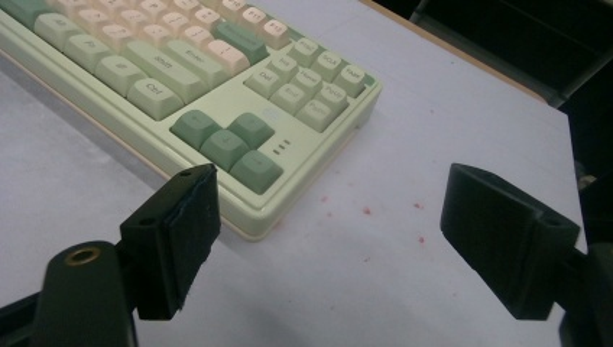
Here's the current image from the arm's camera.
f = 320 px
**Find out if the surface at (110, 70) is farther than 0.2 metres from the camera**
no

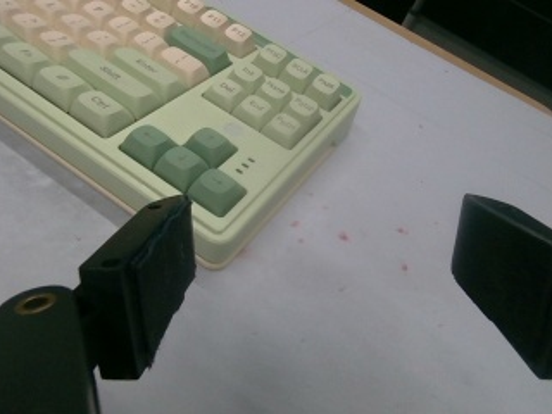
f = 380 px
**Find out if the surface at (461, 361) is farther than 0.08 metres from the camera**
yes

